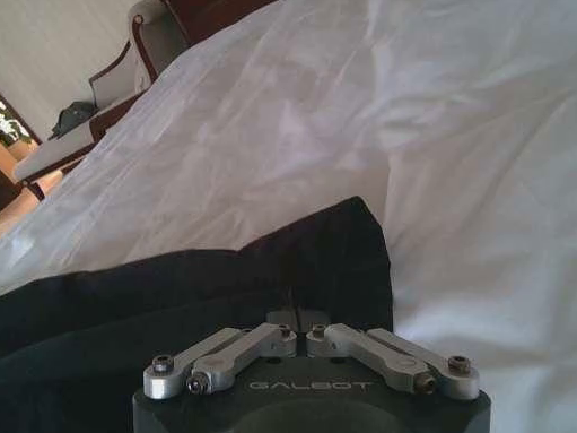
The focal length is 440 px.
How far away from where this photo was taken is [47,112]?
4.025 m

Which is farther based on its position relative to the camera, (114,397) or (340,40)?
(340,40)

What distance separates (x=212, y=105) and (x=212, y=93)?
78mm

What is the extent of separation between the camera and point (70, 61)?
3.717 meters

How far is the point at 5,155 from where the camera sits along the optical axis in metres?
4.752

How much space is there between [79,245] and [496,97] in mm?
493

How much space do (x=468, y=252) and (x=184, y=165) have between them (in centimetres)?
43.4

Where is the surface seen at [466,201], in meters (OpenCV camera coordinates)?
(0.113, -0.009, 0.285)

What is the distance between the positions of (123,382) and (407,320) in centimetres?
17.8

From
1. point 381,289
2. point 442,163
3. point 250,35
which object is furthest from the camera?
point 250,35

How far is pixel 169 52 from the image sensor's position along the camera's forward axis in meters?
3.094

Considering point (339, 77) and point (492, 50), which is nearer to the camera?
point (492, 50)

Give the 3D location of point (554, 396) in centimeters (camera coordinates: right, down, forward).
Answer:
(10.7, 7.2, 18.0)

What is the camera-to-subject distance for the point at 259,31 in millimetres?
1135

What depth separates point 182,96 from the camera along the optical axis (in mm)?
918

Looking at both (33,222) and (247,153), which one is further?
(33,222)

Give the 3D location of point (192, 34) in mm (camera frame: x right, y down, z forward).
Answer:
(-664, -1255, 3025)

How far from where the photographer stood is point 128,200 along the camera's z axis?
23.15 inches

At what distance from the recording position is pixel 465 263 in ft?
0.815

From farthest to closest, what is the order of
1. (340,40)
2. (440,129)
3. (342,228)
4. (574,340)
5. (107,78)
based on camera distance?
(107,78) > (340,40) > (440,129) > (342,228) > (574,340)

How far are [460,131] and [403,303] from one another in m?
0.169

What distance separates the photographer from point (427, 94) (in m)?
0.428

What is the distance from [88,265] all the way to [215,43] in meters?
1.081
